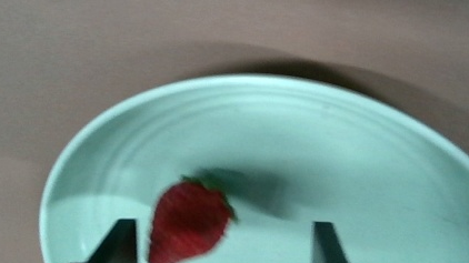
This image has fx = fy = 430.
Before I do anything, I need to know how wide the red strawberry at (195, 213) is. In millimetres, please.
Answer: 25mm
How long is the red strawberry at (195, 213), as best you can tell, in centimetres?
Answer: 3.6cm
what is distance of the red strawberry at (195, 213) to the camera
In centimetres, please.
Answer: 15.3cm
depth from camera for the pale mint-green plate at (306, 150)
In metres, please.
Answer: 0.164m
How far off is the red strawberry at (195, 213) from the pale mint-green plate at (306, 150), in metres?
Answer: 0.047m
